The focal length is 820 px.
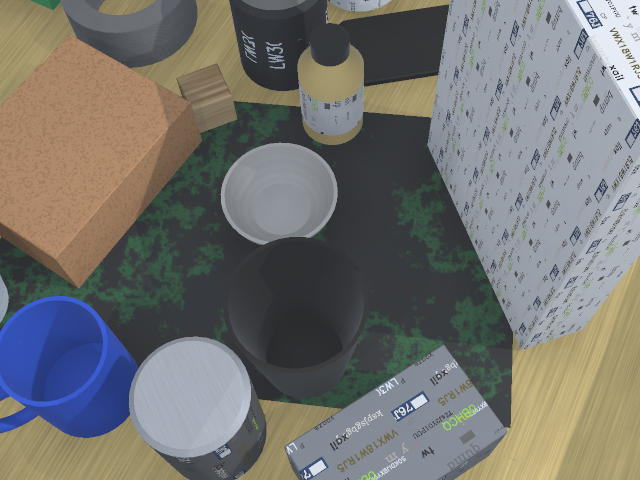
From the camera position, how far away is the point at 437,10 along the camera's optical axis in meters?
0.742

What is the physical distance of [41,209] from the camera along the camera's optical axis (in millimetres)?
610

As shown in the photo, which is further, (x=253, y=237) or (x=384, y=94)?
(x=384, y=94)

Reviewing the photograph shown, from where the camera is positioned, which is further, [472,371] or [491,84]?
[472,371]

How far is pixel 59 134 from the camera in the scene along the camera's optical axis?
0.638 metres

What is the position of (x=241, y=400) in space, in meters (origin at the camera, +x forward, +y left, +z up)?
(0.490, 0.047, -0.096)

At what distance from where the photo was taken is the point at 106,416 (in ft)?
1.867

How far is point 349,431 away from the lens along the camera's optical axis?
51.0 centimetres

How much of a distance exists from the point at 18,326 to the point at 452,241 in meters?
0.327

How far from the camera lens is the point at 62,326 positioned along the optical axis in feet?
1.909

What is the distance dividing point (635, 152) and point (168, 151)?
39.4 cm

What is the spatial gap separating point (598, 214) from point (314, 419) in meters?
0.271

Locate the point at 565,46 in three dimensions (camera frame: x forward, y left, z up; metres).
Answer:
(0.395, -0.118, 0.093)

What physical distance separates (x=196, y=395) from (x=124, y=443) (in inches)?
5.20

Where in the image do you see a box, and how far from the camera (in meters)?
(85,156), 0.628 meters

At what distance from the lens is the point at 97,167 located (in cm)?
62.4

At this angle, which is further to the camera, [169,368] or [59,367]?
[59,367]

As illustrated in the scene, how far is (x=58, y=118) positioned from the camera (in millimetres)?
644
